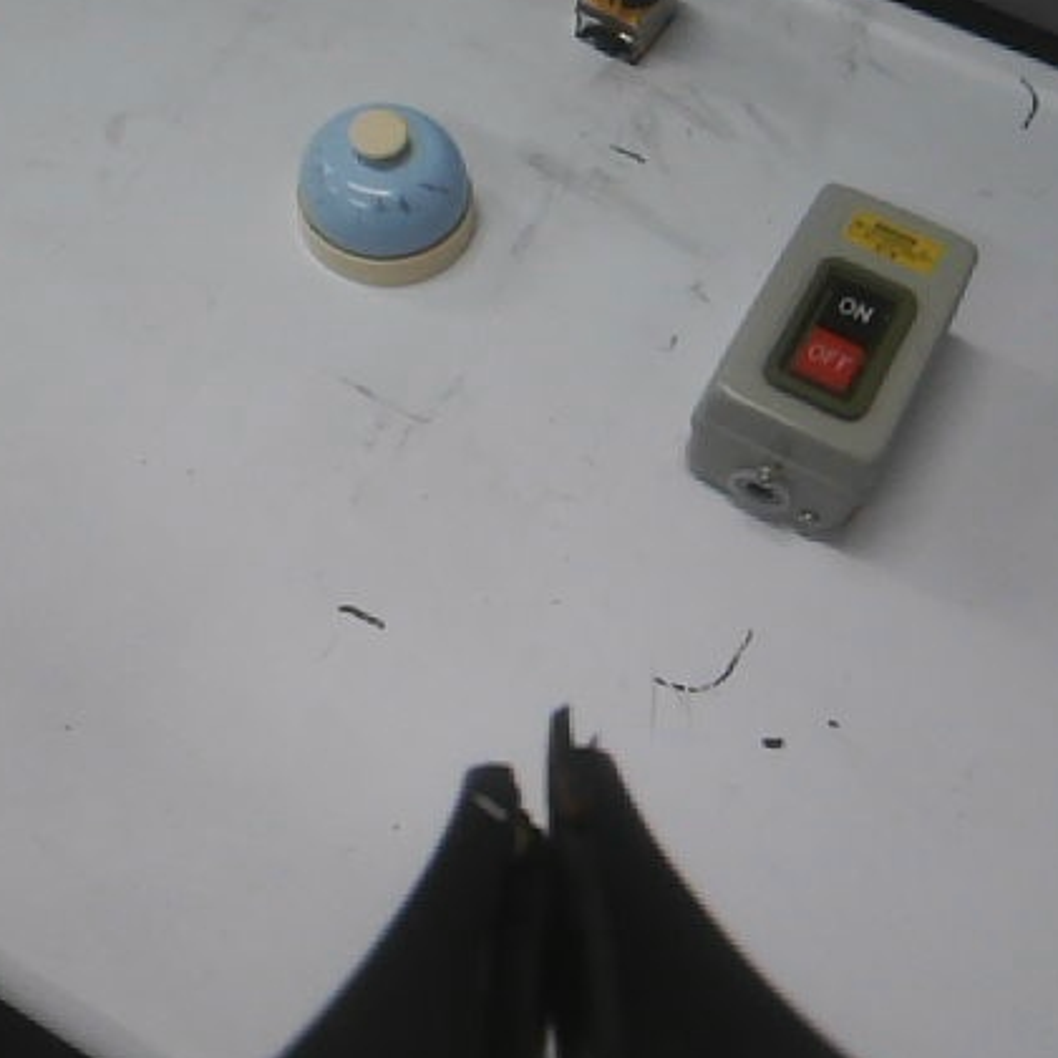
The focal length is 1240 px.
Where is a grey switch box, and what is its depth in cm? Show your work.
Position in the image: (812, 389)
Edge pixels: (753, 513), (897, 208)
Size in pixels = sqrt((897 - 753)^2 + (513 - 208)^2) = 337 px
True size: about 10.7 cm
Depth = focal length * true size / size in pixels = 1240 * 10.7 / 337 = 39.4 cm
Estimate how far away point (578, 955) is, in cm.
8.5
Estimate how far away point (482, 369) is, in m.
0.424
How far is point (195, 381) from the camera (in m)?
0.415
